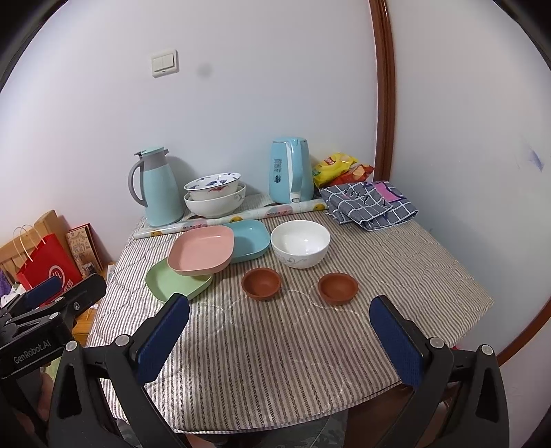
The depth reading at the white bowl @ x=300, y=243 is 0.478 m.
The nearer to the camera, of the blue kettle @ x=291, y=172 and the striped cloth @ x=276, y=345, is the striped cloth.
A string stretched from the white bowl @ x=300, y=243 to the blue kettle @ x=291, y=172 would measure 0.232 m.
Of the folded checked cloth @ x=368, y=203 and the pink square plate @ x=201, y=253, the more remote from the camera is the folded checked cloth.
